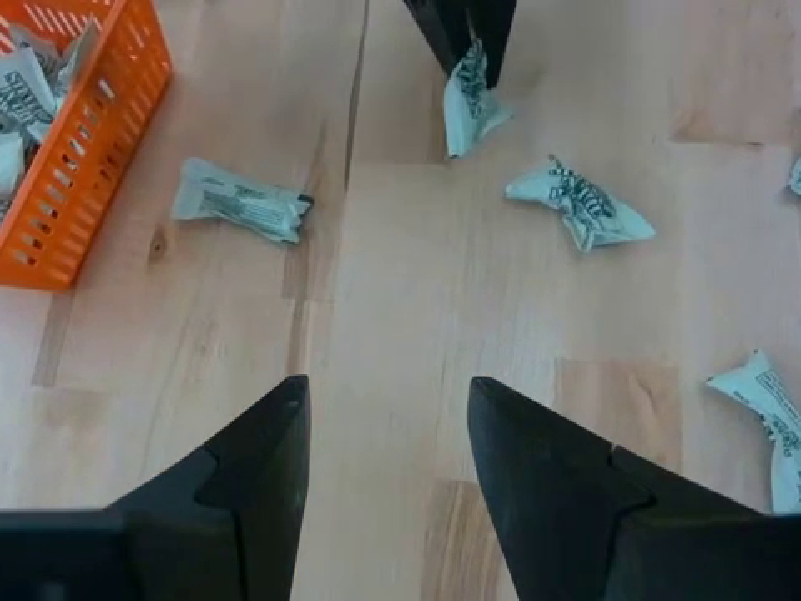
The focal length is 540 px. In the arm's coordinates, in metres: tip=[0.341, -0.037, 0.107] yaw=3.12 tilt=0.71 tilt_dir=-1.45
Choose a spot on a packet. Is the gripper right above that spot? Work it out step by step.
Packet: at (601, 222)
Where the gripper would land: (404, 448)
Offset right in the picture ≈ 0.079 m
Offset up in the picture ≈ 0.080 m
Picture right, in the arm's axes = (cos(yaw), sin(yaw)) = (cos(3.12), sin(3.12)) = (-1.000, 0.022)
Picture up, in the arm's axes = (-sin(yaw), cos(yaw)) = (-0.022, -1.000)
Move = offset right × picture right + offset up × picture up = 0.079 × (-1.000, 0.022) + 0.080 × (-0.022, -1.000) = (-0.081, -0.078) m
New position = tip + move = (0.341, -0.037) + (-0.081, -0.078) = (0.260, -0.115) m
Length of the move = √((-0.081)² + (-0.078)²) = 0.112 m
Lined up (within 0.02 m)? 0.112 ≥ 0.02, so no
